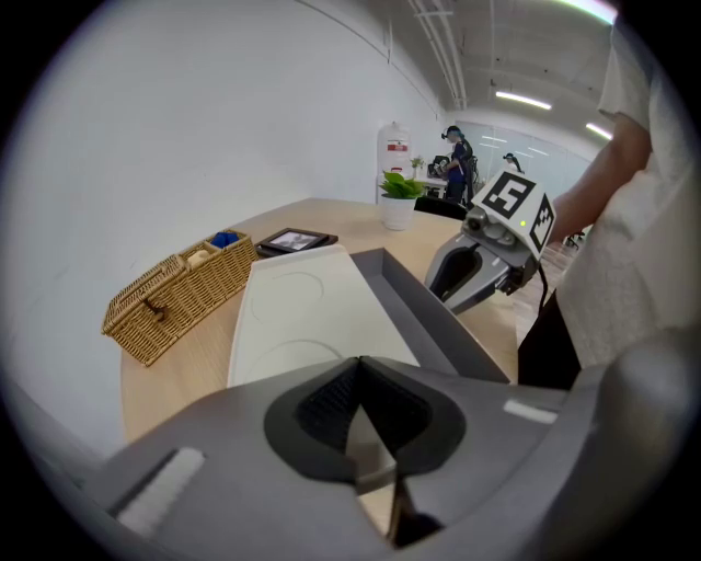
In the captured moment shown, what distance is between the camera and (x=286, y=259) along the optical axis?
0.726ft

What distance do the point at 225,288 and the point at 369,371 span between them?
30.4 centimetres

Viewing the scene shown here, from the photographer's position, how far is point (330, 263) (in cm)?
22.2

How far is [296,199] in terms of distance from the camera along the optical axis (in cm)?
88.8

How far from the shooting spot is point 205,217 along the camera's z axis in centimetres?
54.6

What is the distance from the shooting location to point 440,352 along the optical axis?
19.3 cm

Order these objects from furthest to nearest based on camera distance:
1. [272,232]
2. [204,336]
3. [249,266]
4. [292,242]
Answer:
1. [272,232]
2. [292,242]
3. [249,266]
4. [204,336]

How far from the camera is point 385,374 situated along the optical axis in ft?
0.281

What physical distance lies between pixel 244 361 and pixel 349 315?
101 millimetres

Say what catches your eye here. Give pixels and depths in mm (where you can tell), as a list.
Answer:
- wicker basket [181,295]
- white box [312,312]: 157 mm
- table [181,385]

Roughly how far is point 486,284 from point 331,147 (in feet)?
3.919

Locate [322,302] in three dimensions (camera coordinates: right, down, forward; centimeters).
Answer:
(-3.1, 2.4, 16.7)

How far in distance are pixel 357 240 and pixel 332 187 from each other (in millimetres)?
835

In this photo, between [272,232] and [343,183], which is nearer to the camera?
[272,232]

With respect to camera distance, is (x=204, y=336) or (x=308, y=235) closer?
(x=204, y=336)

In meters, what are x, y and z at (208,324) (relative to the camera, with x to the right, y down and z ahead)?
(-0.249, 0.079, 0.226)

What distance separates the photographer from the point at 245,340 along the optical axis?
129 mm

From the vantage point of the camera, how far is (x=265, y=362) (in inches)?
4.53
